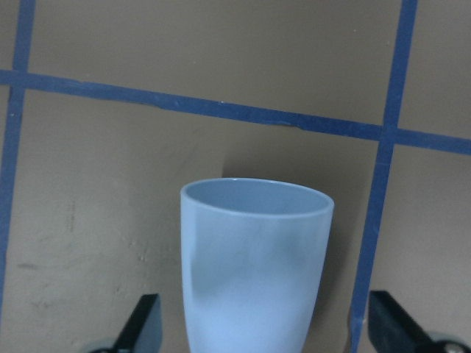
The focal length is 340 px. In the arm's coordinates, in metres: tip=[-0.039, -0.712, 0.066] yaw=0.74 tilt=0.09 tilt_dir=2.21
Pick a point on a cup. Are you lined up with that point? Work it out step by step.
Cup: at (255, 233)
Going straight down, the gripper lands at: (262, 300)
Error right in the image: about -0.003 m
Error up in the image: about 0.034 m
Image right, in the arm's axes = (cos(yaw), sin(yaw)) = (cos(0.74), sin(0.74)) = (0.738, 0.674)
Image up, in the arm's axes = (-sin(yaw), cos(yaw)) = (-0.674, 0.738)
Move = error right * image right + error up * image up = -0.003 * (0.738, 0.674) + 0.034 * (-0.674, 0.738) = (-0.025, 0.023) m
New position = tip + move = (-0.039, -0.712) + (-0.025, 0.023) = (-0.064, -0.689) m
Distance to move = sqrt((-0.025)^2 + 0.023^2) = 0.034 m
Lined up (within 0.02 m)? 0.034 >= 0.02, so no
